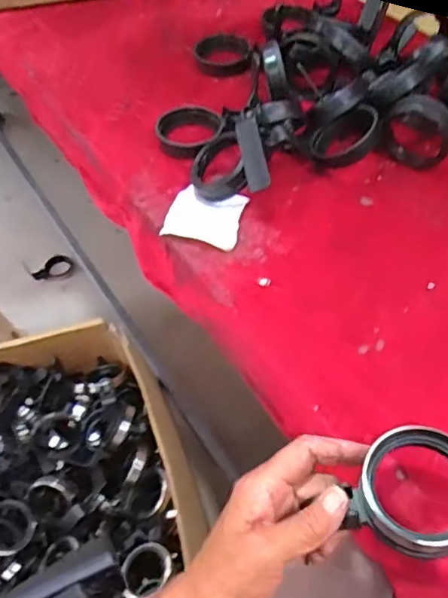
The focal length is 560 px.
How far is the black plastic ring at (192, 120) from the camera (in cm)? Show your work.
Opposite edges: (154, 130), (220, 130)
Physical size ≈ 7.2 cm
Size in the image = 220 - 154 = 66 px
Distance from the camera = focal length × physical size / size in the image = 560 × 7.2 / 66 = 61.1 cm
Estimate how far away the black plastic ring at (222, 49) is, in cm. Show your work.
Opposite edges: (194, 54), (256, 54)
Physical size ≈ 7.9 cm
Size in the image = 256 - 194 = 62 px
Distance from the camera = focal length × physical size / size in the image = 560 × 7.9 / 62 = 71.4 cm
